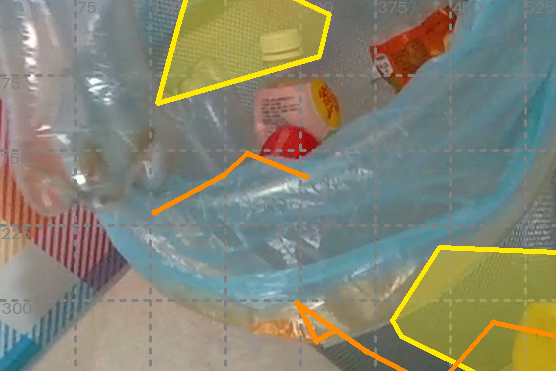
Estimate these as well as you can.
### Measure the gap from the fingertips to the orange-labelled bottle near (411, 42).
0.331 m

